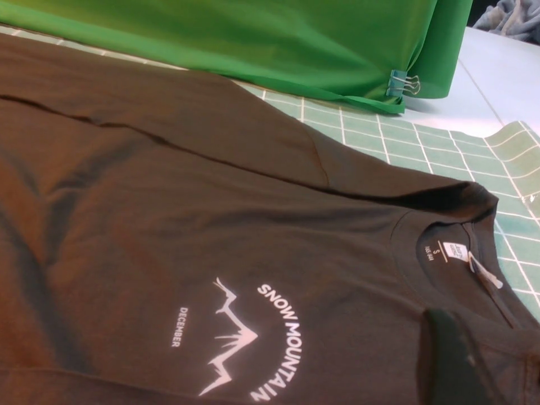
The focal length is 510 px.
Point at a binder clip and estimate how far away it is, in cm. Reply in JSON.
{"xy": [401, 83], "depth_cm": 64.4}
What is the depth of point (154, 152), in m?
0.441
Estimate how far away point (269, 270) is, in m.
0.352
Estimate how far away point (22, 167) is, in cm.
37.6
